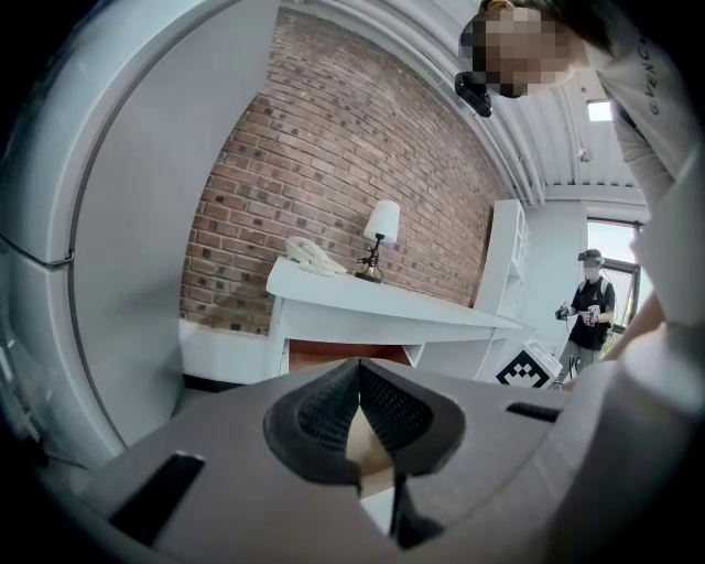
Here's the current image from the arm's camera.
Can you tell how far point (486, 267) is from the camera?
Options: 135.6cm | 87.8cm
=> 135.6cm
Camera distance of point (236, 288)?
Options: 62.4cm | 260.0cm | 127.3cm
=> 62.4cm
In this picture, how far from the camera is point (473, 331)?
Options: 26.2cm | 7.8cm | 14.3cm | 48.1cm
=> 48.1cm
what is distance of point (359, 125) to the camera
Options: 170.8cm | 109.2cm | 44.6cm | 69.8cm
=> 69.8cm
